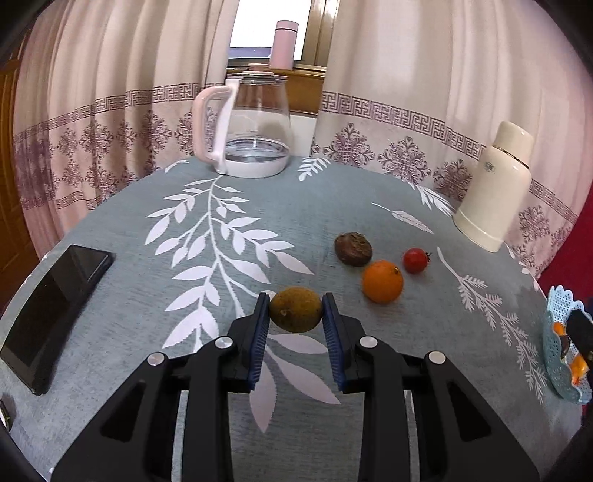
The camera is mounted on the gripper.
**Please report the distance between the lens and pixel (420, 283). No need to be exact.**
0.22 m

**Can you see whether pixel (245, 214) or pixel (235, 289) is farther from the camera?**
pixel (245, 214)

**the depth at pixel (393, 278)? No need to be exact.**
0.18 m

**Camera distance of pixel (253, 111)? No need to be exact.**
0.34 m

